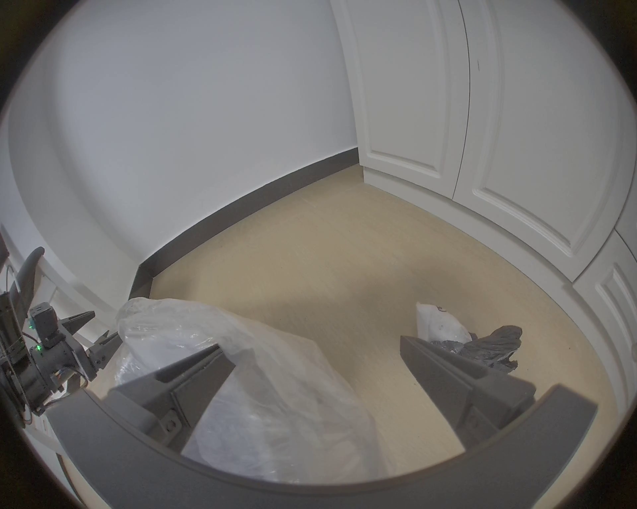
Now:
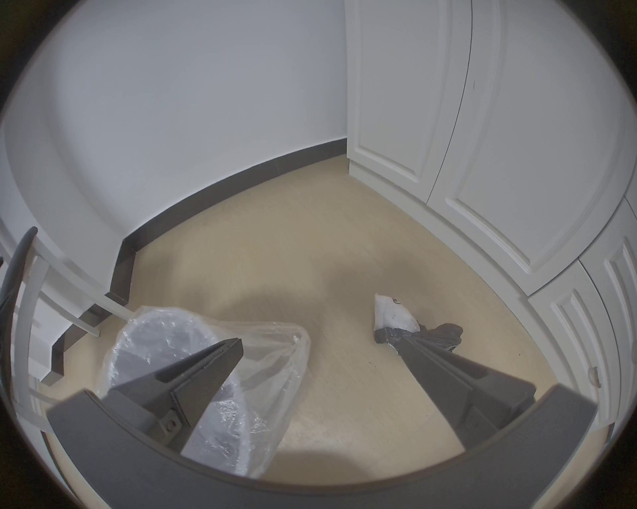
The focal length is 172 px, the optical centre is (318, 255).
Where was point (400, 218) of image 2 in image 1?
[425, 219]
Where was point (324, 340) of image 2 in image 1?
[359, 362]
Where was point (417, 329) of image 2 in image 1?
[469, 339]
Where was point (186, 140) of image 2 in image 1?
[196, 163]
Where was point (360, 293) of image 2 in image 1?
[395, 305]
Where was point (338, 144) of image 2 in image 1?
[349, 154]
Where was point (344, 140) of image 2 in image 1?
[355, 150]
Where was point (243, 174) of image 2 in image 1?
[257, 193]
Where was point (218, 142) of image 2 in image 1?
[228, 163]
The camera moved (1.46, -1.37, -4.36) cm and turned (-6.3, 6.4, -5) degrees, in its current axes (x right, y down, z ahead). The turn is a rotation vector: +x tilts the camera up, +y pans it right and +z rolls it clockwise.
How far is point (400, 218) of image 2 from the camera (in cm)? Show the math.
In image 1: (425, 219)
Lens distortion: too large to triangulate
Estimated depth ≈ 56.1 cm
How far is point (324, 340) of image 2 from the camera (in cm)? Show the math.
In image 1: (359, 362)
Lens distortion: too large to triangulate
Estimated depth ≈ 35.5 cm
